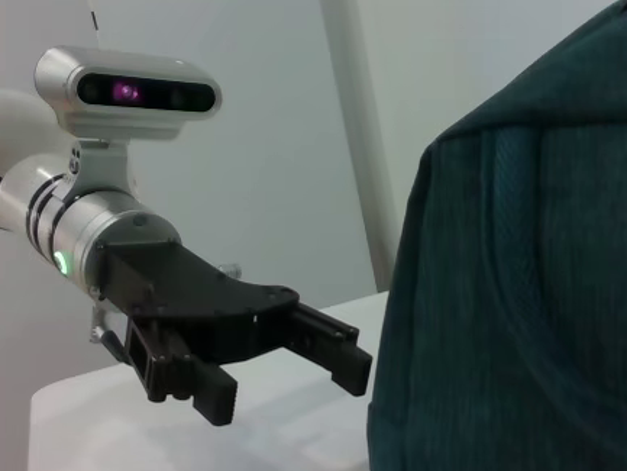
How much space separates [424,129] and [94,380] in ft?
2.000

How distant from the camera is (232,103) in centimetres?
137.8

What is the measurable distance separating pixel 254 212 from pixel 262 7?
0.320 metres

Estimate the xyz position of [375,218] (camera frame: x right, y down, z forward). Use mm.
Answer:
(101, -28, 1411)

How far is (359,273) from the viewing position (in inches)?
55.56

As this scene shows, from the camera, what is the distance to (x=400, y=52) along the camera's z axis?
46.16 inches

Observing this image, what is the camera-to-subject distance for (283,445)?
1.749 ft

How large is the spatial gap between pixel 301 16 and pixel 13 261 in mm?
575

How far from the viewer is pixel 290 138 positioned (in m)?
1.386

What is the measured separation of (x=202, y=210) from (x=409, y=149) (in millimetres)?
365

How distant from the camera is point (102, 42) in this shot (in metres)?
1.358

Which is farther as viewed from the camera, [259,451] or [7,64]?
[7,64]

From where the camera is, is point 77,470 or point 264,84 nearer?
point 77,470

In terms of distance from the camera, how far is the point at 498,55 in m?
0.949

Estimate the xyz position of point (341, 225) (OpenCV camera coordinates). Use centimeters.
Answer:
(4.4, -1.6, 140.3)

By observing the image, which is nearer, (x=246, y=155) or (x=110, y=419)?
(x=110, y=419)

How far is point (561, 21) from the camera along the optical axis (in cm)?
83.3
